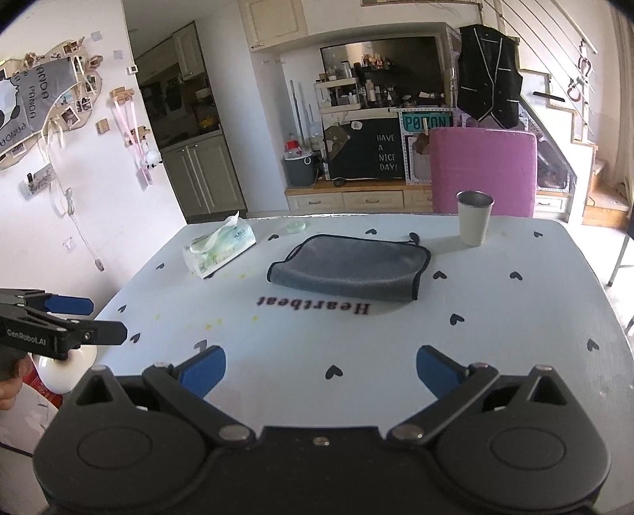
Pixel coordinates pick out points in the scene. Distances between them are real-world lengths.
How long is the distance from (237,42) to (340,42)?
852 millimetres

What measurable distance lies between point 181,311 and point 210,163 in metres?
2.323

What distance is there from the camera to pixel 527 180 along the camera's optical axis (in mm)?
1572

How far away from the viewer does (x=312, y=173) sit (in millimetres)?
2412

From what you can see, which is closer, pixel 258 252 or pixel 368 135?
pixel 258 252

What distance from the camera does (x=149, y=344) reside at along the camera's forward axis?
531 mm

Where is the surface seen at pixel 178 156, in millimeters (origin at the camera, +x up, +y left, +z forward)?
(1183, 1431, 2515)

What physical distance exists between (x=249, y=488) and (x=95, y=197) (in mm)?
1374

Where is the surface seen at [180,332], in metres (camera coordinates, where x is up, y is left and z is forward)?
(-0.117, 0.290, 0.545)

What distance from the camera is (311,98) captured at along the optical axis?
7.679 ft

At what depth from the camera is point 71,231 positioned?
856mm

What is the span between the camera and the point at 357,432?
0.056 metres

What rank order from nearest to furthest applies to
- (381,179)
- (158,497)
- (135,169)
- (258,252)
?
(158,497), (258,252), (135,169), (381,179)

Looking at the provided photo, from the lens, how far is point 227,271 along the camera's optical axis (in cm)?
69.3

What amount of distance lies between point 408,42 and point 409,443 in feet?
8.724

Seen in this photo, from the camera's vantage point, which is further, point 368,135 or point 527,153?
point 368,135

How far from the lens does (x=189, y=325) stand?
55.8 cm

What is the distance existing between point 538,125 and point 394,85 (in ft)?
3.689

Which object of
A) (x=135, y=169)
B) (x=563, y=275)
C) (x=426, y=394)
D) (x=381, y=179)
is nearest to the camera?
(x=426, y=394)

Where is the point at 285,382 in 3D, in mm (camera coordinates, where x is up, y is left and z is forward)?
(-160, 56, 419)

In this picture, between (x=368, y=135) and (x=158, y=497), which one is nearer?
(x=158, y=497)

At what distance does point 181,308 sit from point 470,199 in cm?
68.8

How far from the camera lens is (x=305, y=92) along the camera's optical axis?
231.4 cm
